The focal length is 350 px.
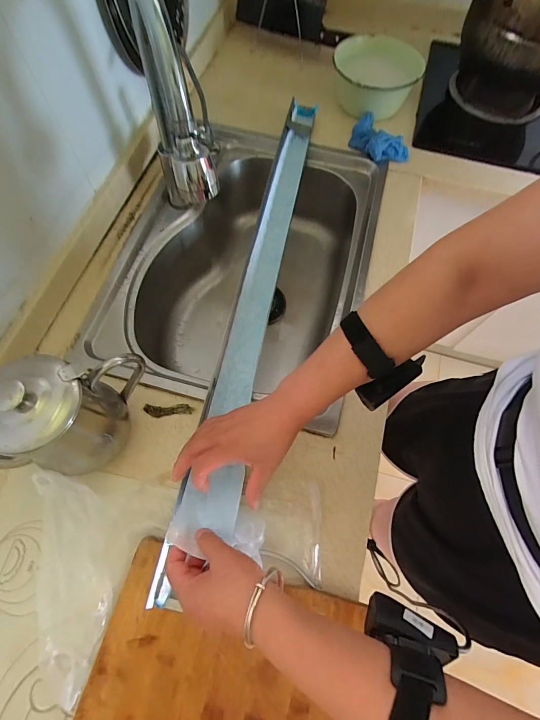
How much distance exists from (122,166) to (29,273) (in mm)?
286

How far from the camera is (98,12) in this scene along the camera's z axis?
1.753 ft

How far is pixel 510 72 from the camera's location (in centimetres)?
61.5

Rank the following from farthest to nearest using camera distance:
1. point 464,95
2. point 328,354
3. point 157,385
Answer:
point 464,95, point 157,385, point 328,354

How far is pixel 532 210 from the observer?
225mm

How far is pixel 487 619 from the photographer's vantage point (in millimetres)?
334

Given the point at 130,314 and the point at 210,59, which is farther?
the point at 210,59

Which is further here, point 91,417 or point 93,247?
point 93,247

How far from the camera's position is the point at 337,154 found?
0.72 m

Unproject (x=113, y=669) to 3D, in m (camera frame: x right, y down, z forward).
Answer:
(-0.166, 0.329, 0.370)

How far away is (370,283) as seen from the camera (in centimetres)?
58.5

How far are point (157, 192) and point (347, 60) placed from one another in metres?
0.48

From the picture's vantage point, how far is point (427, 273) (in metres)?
0.29

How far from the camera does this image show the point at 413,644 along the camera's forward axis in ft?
0.92

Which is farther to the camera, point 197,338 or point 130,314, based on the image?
point 197,338

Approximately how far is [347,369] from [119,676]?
401 mm

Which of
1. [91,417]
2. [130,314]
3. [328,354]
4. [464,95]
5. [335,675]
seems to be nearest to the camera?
[335,675]

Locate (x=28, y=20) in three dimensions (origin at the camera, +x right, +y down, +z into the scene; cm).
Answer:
(-30.1, -42.3, 43.3)

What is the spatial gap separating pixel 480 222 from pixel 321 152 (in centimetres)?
56.3

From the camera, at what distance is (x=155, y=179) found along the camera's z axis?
71.9cm

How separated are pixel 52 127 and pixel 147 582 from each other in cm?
62.6

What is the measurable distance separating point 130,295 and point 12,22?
353 millimetres

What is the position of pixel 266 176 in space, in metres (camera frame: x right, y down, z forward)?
(-0.007, -0.393, 0.744)
